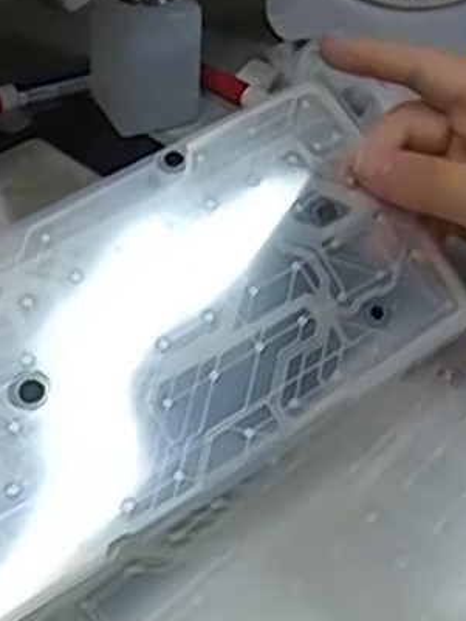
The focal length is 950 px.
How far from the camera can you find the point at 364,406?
39.1 cm

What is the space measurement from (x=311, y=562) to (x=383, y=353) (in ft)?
0.26

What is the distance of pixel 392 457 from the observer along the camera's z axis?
37.8cm

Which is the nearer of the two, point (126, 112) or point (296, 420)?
point (296, 420)

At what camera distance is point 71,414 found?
0.34 meters

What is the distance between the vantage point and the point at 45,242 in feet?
1.17

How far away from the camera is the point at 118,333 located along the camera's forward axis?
13.77 inches

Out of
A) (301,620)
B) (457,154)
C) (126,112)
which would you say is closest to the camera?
(301,620)

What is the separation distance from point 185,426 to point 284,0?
38.4 cm

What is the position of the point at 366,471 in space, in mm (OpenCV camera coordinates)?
(51, 61, 375)

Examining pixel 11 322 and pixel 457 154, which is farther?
pixel 457 154

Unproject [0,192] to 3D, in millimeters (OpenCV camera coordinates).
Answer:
(-123, -63, 512)

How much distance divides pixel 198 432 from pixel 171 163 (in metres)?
0.10

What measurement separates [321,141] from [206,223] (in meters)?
0.06

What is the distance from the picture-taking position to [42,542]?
31.6 cm

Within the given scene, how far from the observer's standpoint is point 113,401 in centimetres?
34.1

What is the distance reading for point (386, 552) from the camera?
1.163 ft

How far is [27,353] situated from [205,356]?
0.06m

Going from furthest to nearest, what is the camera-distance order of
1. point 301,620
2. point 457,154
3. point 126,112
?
point 126,112 > point 457,154 > point 301,620

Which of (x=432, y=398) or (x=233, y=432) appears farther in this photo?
(x=432, y=398)

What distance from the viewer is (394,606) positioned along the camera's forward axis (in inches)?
13.46

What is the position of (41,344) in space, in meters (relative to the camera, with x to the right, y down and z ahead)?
(-0.067, 0.011, 0.345)
